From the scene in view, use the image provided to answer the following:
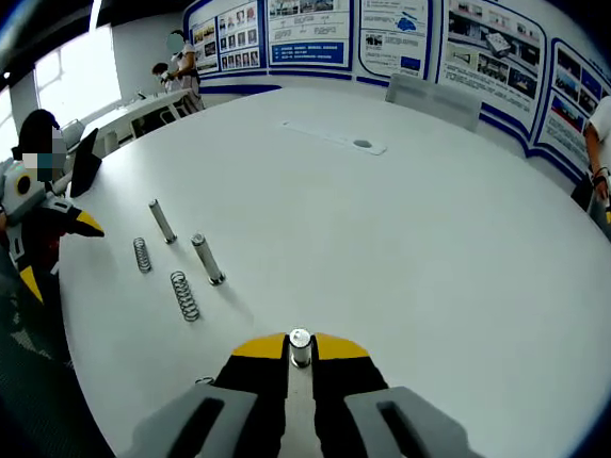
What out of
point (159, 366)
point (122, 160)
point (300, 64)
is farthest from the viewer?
point (300, 64)

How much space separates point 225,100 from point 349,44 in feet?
7.830

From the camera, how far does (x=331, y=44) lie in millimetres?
1688

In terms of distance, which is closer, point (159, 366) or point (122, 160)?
point (159, 366)

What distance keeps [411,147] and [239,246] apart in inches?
16.77

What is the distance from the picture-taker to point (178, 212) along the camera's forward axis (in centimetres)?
27.7

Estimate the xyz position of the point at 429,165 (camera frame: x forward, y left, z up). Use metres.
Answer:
(0.384, -0.244, 0.125)

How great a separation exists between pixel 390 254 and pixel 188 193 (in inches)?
11.59

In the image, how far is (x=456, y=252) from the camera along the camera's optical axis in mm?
227

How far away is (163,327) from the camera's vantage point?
0.529 feet

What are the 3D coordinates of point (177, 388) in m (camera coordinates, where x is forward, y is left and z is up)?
(0.124, 0.101, -0.127)

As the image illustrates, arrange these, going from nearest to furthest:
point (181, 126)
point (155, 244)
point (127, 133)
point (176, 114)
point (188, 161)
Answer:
point (155, 244) → point (188, 161) → point (181, 126) → point (176, 114) → point (127, 133)

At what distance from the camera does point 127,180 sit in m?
0.358

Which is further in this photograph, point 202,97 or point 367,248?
point 202,97

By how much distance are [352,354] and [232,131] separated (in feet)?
1.809

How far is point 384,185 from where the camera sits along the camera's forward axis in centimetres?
32.2

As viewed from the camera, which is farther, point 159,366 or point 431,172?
point 431,172

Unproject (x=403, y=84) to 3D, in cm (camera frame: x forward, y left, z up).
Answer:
(76.1, -42.8, 62.5)

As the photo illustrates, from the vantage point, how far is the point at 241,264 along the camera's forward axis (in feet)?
0.714

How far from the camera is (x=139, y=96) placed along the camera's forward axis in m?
2.252

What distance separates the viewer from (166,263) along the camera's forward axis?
0.214m

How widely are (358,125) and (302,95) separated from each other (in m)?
0.452

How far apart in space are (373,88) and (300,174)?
2.031 meters
